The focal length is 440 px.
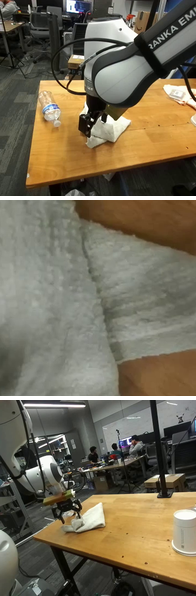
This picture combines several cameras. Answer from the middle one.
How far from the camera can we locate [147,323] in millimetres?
188

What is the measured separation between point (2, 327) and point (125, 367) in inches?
3.02

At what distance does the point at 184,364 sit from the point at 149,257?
0.07m

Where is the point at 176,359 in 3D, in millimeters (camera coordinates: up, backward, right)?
(-29, -220, 36)

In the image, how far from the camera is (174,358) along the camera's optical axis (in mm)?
220

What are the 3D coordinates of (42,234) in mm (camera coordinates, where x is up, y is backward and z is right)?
(24, -163, -21)

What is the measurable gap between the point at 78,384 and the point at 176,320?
0.155ft

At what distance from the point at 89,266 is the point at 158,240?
0.113 feet

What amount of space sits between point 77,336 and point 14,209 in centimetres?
5.6

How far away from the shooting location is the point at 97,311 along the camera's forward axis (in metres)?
0.18

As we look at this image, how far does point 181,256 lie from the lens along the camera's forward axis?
185mm

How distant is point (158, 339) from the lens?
0.19 metres

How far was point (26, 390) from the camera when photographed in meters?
0.17

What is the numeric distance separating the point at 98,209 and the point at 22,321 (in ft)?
0.20

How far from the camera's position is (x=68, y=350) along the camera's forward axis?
17.9 cm

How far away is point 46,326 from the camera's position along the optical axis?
0.17m

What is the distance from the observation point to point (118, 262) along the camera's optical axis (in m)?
0.18

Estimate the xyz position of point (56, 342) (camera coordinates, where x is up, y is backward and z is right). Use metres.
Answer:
(-0.018, -0.175, -0.017)
